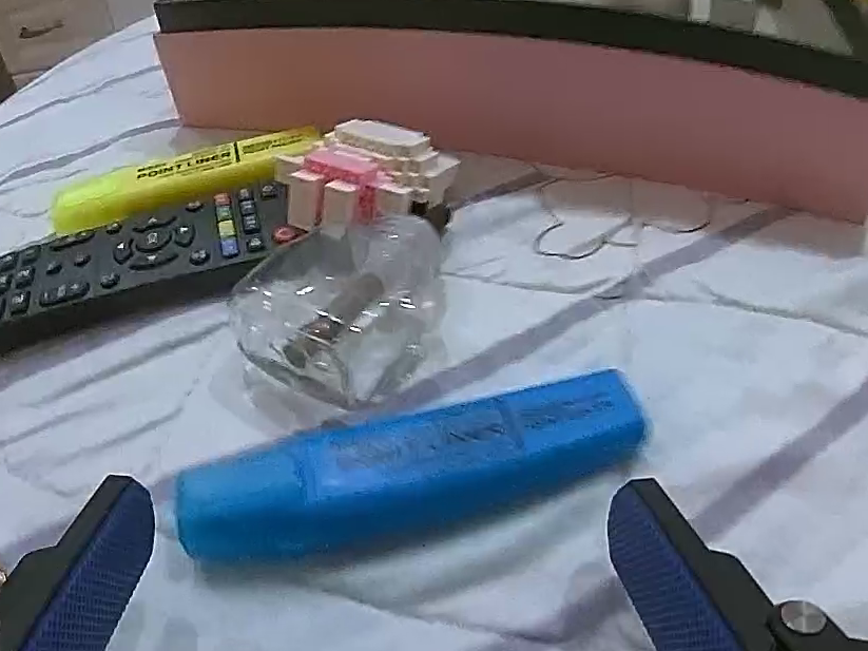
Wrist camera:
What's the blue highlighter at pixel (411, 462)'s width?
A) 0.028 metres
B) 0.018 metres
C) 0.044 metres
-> A) 0.028 metres
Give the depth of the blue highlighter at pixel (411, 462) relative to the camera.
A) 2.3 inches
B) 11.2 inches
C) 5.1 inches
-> C) 5.1 inches
